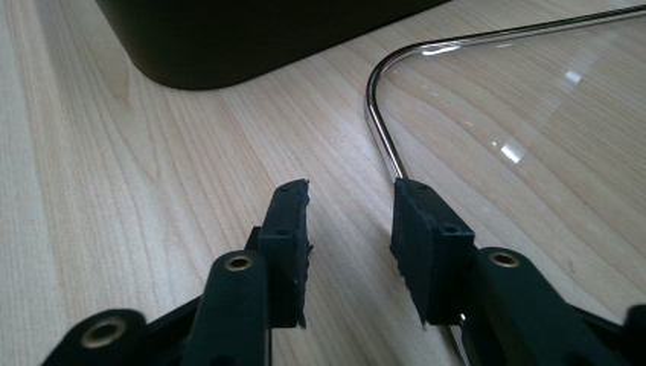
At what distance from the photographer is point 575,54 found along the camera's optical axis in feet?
0.522

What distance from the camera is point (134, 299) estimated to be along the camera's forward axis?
0.334 feet

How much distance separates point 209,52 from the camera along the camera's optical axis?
135 millimetres

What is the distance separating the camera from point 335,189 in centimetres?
12.1

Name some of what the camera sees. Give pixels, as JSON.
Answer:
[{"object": "glass lid", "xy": [535, 115]}]

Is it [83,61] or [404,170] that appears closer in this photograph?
[404,170]

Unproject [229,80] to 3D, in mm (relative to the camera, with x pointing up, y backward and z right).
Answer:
(46, -148, -42)

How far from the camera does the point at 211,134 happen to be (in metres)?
0.137

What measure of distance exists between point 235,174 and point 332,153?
38 mm

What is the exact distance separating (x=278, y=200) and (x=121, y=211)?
0.238 feet

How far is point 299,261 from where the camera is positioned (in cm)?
7.1

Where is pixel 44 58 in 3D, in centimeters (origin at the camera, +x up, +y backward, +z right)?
(6.3, -16.6, -14.0)

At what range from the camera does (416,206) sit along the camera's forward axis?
2.92 inches

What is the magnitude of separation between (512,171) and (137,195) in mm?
140

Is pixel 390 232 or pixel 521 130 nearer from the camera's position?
pixel 390 232

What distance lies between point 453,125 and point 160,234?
11.9 centimetres

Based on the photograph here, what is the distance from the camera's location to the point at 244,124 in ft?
0.457

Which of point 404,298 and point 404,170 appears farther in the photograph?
point 404,170
